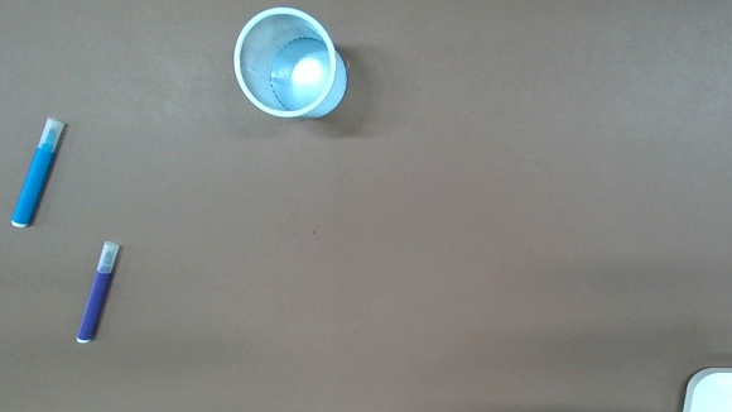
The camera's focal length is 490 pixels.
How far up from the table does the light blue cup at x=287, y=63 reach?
0.095 m

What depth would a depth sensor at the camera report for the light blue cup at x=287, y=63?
0.509 m

